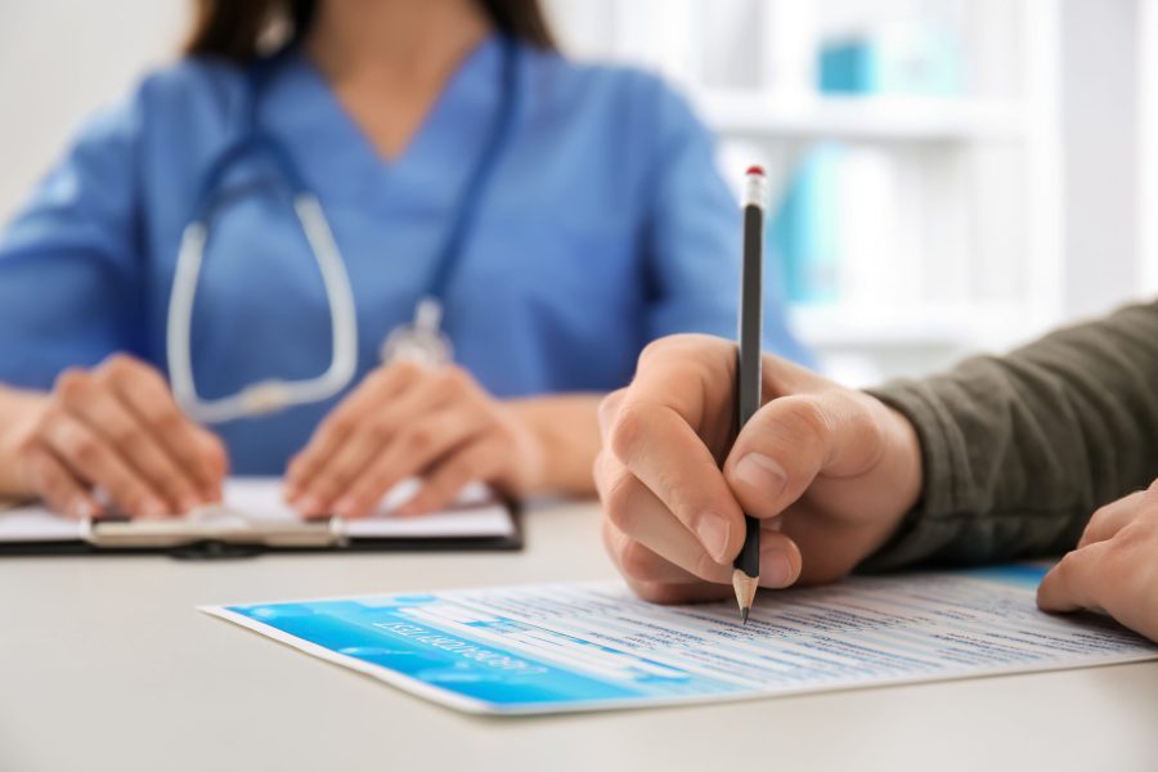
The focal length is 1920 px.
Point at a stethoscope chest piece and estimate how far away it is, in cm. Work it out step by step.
Pixel: (420, 339)
Endpoints: (384, 363), (441, 321)
Apparent size = sqrt((441 - 384)^2 + (363 - 321)^2) = 71 px
Physical size: about 4.6 cm
Distance from the camera = focal length * physical size / apparent size = 1920 * 4.6 / 71 = 124.4 cm
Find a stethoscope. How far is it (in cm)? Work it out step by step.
Pixel: (328, 265)
Endpoints: (174, 393), (517, 99)
Apparent size = sqrt((517 - 174)^2 + (393 - 99)^2) = 452 px
Physical size: about 29.1 cm
Distance from the camera = focal length * physical size / apparent size = 1920 * 29.1 / 452 = 123.6 cm
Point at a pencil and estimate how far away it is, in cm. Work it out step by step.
Pixel: (748, 367)
Endpoints: (744, 622), (752, 166)
Apparent size = sqrt((752 - 744)^2 + (622 - 166)^2) = 456 px
Physical size: about 16.6 cm
Distance from the camera = focal length * physical size / apparent size = 1920 * 16.6 / 456 = 69.9 cm
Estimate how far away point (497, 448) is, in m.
0.99
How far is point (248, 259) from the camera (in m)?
1.24
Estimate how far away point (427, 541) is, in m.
0.87
